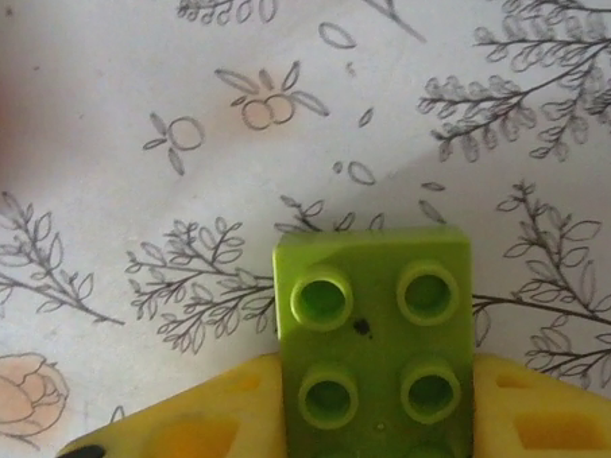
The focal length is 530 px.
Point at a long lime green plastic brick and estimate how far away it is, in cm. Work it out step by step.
Position in the image: (374, 303)
Endpoints: (284, 372), (471, 367)
Span in pixels = sqrt((471 - 284)**2 + (372 - 367)**2) = 187 px
Real span ~ 3.0 cm
Distance = focal length * real span / span in pixels = 530 * 3.0 / 187 = 8.5 cm
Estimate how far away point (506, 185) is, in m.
0.092
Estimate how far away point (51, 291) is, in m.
0.093
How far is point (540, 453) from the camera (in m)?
0.061
